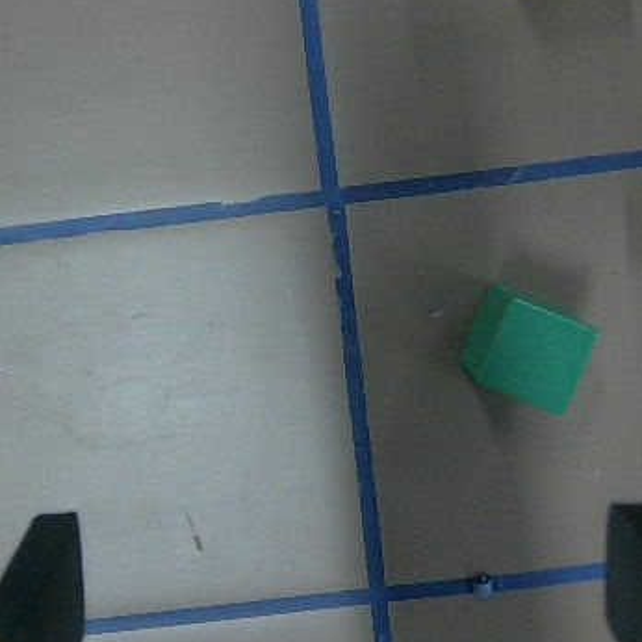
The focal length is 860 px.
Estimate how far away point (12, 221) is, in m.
0.49
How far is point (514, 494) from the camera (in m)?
0.50
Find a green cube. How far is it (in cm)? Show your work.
Position in the image: (527, 353)
Edge pixels: (472, 326), (581, 373)
Size in the image = sqrt((581 - 472)^2 + (373 - 326)^2) = 119 px
Real size: about 6.2 cm
Depth = focal length * real size / size in the image = 860 * 6.2 / 119 = 44.8 cm
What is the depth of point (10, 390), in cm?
50.0
